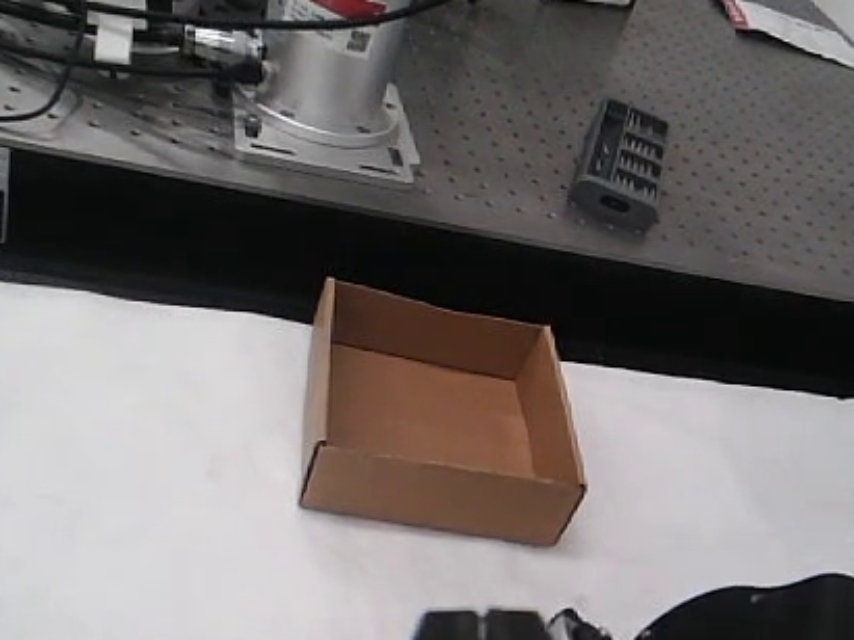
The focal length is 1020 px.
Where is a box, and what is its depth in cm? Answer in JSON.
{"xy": [435, 416], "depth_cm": 64.7}
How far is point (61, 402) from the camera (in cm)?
56.3
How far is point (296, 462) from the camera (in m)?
0.583
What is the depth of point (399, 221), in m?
0.709
